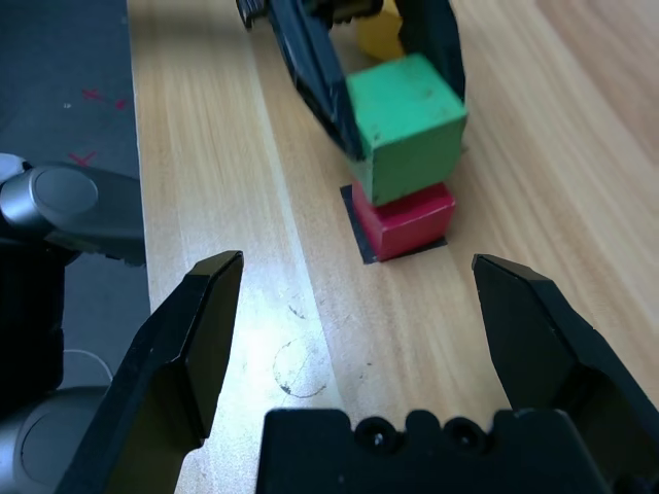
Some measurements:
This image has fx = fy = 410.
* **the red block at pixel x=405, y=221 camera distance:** 19.9 cm
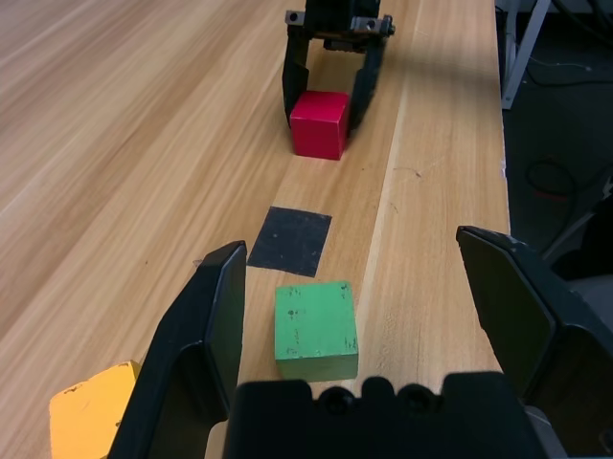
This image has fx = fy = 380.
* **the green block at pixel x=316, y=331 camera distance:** 19.1 cm
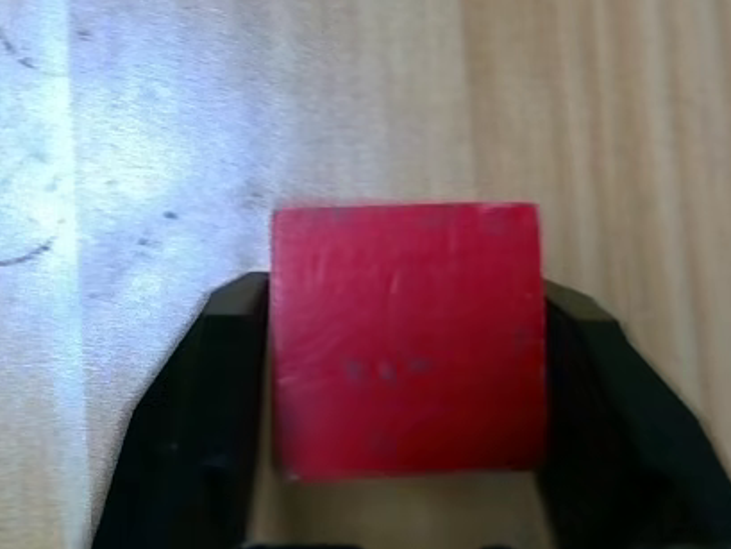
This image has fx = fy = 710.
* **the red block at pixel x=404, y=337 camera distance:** 10.7 cm
